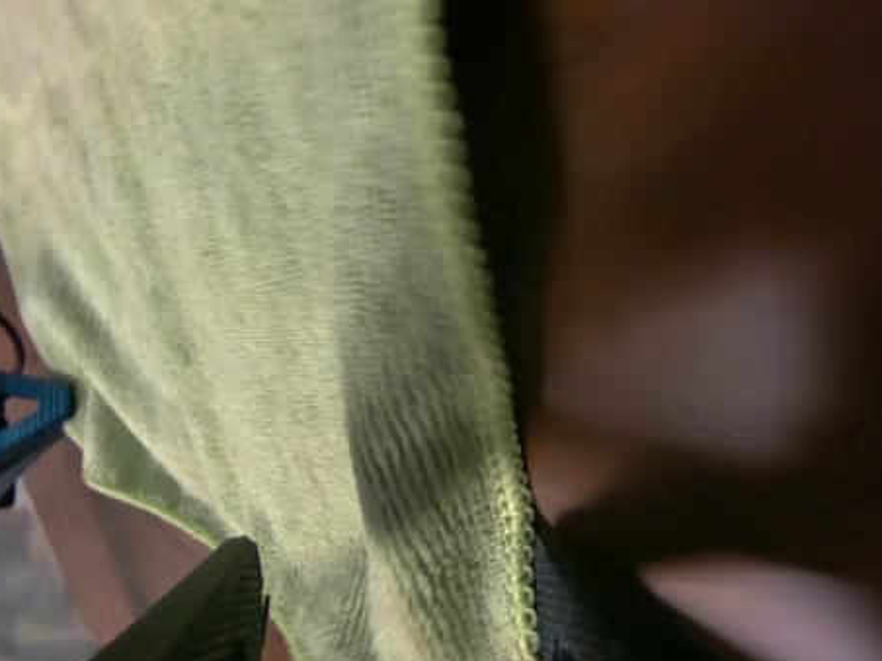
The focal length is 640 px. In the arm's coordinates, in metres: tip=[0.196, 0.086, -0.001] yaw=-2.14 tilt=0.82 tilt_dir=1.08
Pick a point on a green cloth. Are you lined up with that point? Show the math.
Green cloth: at (215, 137)
Going straight down, the gripper lands at: (457, 532)
Gap right in the picture ≈ -0.076 m
Gap up in the picture ≈ 0.052 m
Picture right, in the arm's axes = (cos(yaw), sin(yaw)) = (cos(-2.14), sin(-2.14)) = (-0.539, -0.842)
Picture up, in the arm's axes = (-sin(yaw), cos(yaw)) = (0.842, -0.539)
Move = gap right × picture right + gap up × picture up = -0.076 × (-0.539, -0.842) + 0.052 × (0.842, -0.539) = (0.085, 0.036) m
New position = tip + move = (0.196, 0.086) + (0.085, 0.036) = (0.281, 0.122) m
Length of the move = √(0.085² + 0.036²) = 0.092 m
Lined up (within 0.02 m)? 0.092 ≥ 0.02, so no
